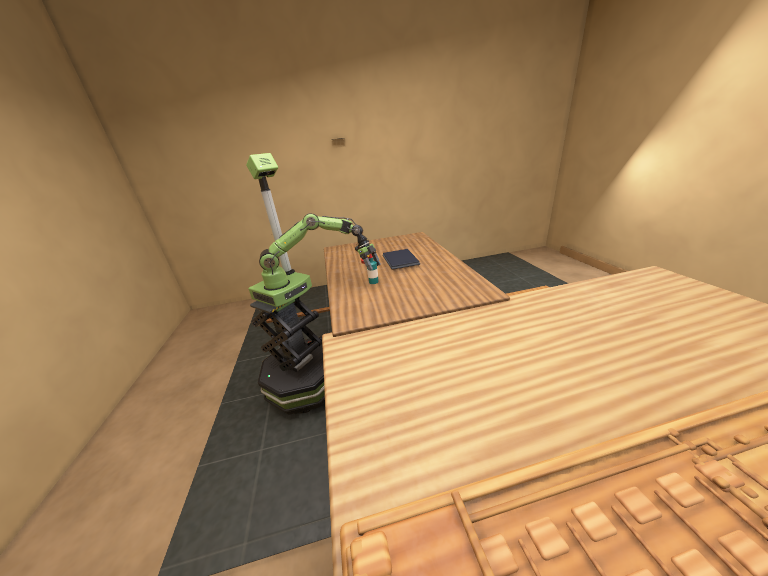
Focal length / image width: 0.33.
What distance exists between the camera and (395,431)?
0.834 metres

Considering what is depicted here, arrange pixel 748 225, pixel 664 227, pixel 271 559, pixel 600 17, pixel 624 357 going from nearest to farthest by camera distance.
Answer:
pixel 624 357, pixel 271 559, pixel 748 225, pixel 664 227, pixel 600 17

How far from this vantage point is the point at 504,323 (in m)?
1.252

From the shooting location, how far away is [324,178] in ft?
10.001

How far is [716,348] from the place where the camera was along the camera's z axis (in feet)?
3.300

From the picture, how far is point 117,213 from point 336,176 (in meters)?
1.998

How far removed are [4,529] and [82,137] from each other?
258.7 centimetres

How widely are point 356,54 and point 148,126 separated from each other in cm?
201.9

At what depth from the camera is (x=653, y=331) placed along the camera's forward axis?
1.115 m

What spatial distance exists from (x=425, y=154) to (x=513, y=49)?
133.4cm

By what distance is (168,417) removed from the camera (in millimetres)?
1941

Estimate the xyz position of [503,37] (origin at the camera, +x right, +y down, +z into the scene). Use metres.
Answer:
(1.215, -2.548, 2.851)

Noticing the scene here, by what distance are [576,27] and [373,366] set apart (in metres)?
4.137

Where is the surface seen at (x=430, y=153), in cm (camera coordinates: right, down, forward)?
(52.7, -152.5, 317.9)

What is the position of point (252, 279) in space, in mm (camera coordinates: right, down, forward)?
(-1571, -102, 3350)

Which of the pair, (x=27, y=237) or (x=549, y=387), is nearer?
(x=549, y=387)

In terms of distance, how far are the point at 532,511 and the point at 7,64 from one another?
11.382ft

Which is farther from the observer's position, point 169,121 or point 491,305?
point 169,121

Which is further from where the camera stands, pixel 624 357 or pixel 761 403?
pixel 624 357

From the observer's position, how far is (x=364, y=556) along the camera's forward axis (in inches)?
20.39

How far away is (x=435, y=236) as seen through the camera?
3635mm

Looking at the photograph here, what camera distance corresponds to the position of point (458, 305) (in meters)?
1.383

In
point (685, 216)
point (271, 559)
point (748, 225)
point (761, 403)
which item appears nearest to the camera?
point (761, 403)
